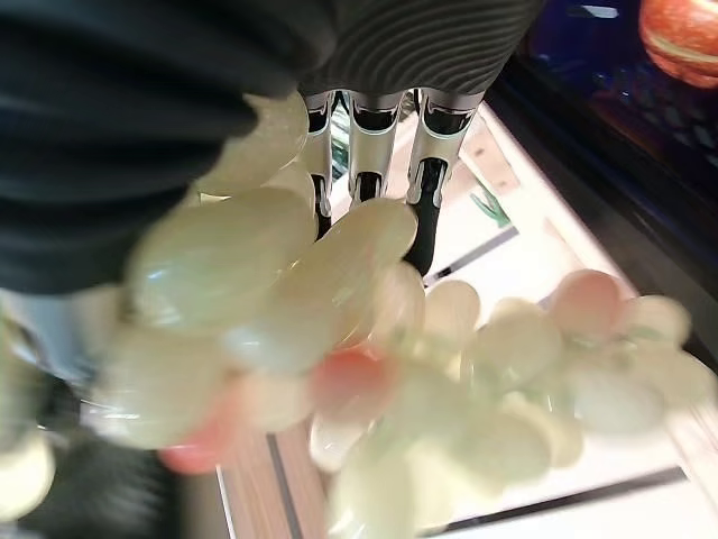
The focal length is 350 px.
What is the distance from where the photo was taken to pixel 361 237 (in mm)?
87

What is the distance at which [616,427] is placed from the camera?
0.101m

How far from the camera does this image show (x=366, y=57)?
0.070 meters

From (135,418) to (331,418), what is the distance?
48 mm

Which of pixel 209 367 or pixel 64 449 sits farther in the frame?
pixel 64 449

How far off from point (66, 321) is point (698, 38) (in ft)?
1.419

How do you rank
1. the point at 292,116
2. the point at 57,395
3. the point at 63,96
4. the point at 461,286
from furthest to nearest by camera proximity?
the point at 461,286 > the point at 57,395 > the point at 292,116 > the point at 63,96

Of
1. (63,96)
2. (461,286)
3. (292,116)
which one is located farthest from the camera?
(461,286)

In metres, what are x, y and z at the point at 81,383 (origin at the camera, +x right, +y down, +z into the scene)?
(-0.046, 0.017, 0.063)

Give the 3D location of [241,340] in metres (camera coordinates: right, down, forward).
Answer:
(-0.021, 0.012, 0.076)

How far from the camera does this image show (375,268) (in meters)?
0.088

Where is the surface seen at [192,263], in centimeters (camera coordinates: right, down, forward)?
(-2.6, -0.4, 6.2)

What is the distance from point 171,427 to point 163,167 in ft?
0.165

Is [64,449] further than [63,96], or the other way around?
[64,449]

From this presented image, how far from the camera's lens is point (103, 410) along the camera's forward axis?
6.6cm

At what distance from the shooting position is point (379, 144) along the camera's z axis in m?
0.139

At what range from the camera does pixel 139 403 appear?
68mm

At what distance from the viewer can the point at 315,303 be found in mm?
80

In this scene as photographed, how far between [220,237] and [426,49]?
0.177ft

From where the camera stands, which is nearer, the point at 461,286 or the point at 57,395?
the point at 57,395

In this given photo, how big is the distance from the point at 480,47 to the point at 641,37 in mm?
394

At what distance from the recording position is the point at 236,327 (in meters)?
0.073

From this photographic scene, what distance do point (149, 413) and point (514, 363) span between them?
0.095 metres
